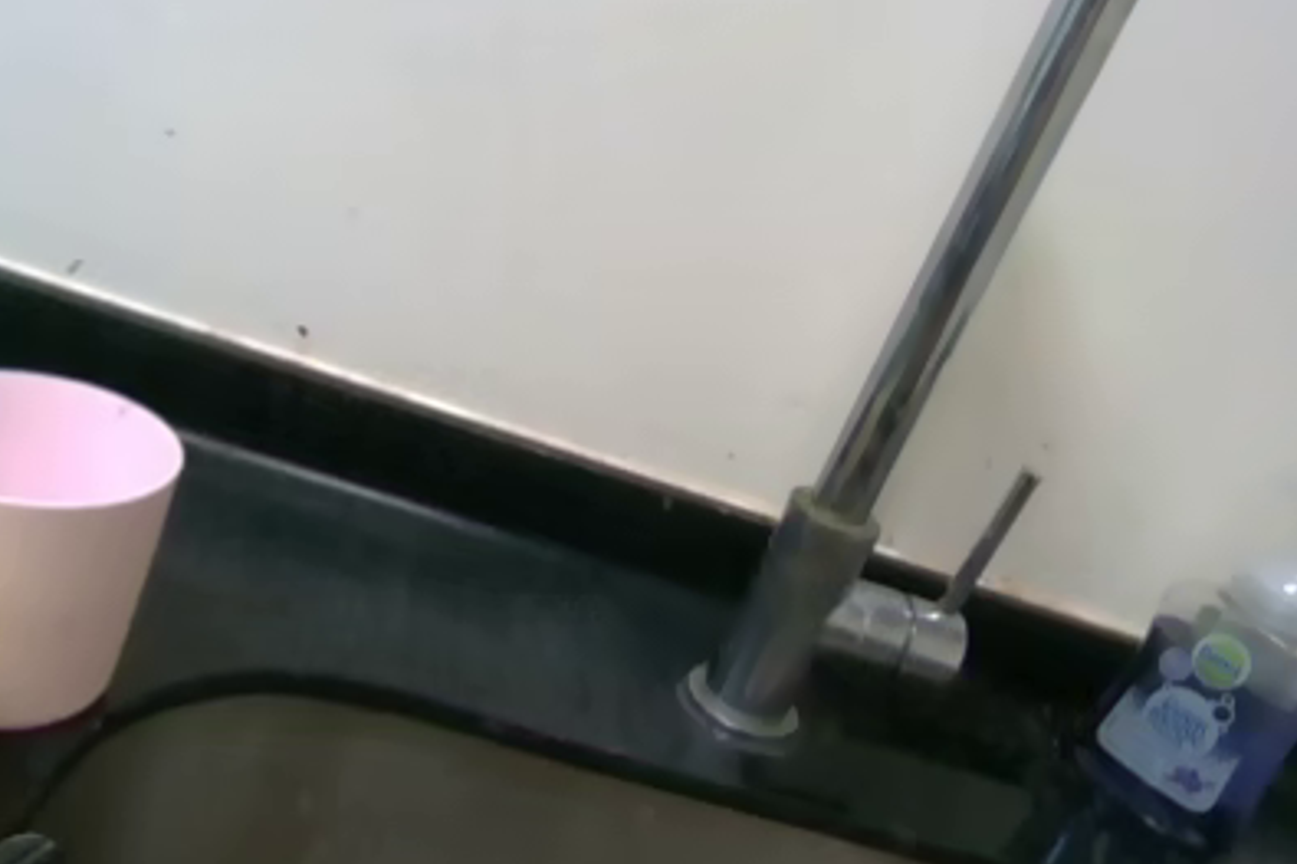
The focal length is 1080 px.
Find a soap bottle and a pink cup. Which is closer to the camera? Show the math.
Soap bottle: at (1209, 717), depth ≈ 44.2 cm
Pink cup: at (27, 537), depth ≈ 27.7 cm
Depths: 27.7 < 44.2
Answer: pink cup
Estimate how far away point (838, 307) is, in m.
0.460
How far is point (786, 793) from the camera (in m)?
0.399
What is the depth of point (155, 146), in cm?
43.0
